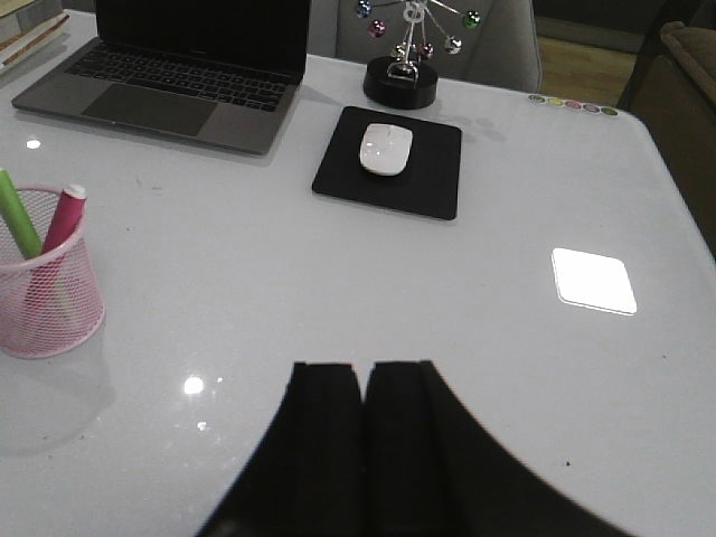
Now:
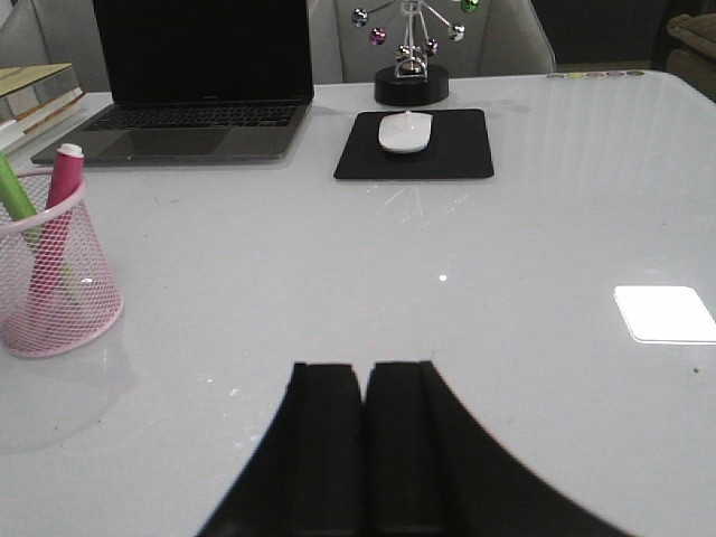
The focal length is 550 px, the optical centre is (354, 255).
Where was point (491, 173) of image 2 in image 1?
[453, 216]
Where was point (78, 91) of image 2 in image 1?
[62, 15]
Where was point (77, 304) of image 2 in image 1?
[64, 314]
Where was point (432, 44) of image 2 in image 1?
[428, 48]
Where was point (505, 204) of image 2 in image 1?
[459, 254]
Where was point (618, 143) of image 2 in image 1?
[571, 200]
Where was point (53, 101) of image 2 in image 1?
[35, 28]
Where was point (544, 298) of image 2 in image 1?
[470, 367]
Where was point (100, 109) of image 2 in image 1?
[84, 42]
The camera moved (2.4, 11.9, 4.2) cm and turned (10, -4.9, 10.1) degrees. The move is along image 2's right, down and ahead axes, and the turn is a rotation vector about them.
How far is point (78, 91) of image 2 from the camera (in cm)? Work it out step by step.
Same point in image 1: (62, 15)
Lens distortion: small
Corrected for the turn = (62, 15) rotated by (-10, 4.9, -10.1) degrees = (106, 174)
Disparity in y = 174 - 91 = 83 px
Pixels from centre = 174 - 255 = -81 px
Depth = (focal length * move down - pixels from centre * move ahead) / disparity = (550 * 11.9 - (-81) * 4.2) / 83 = (6545 - (-340.2)) / 83 = 6885.2 / 83 = 83.0 cm
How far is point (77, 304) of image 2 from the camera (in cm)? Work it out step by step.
Same point in image 1: (64, 314)
Lens distortion: small
Corrected for the turn = (64, 314) rotated by (-10, 4.9, -10.1) degrees = (134, 456)
Disparity in y = 456 - 304 = 152 px
Pixels from centre = 456 - 255 = 201 px
Depth = (focal length * move down - pixels from centre * move ahead) / disparity = (550 * 11.9 - 201 * 4.2) / 152 = (6545 - 844.2) / 152 = 5700.8 / 152 = 37.5 cm
